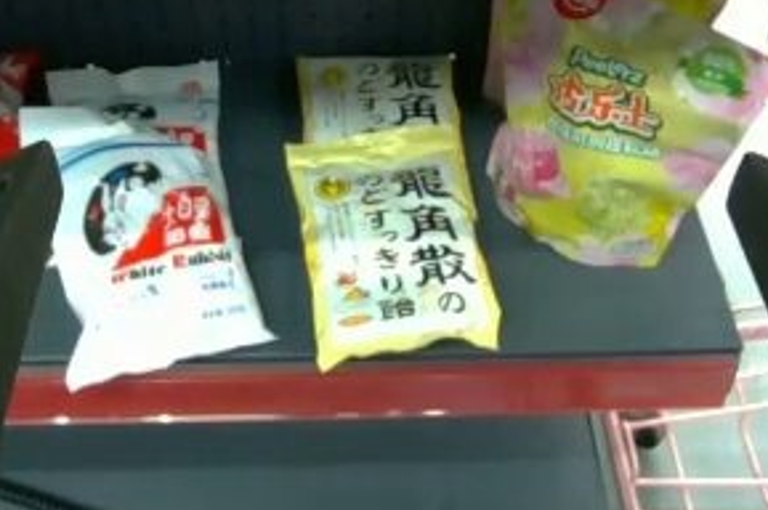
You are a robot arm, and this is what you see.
Would a ruler show the yellow bag at pixel (399, 277) as wider than 20 cm?
Options: No | Yes
No

At what distance from the camera does the yellow bag at pixel (399, 277) appear?
Options: 31.1 cm | 16.1 cm | 60.2 cm | 116.6 cm
60.2 cm

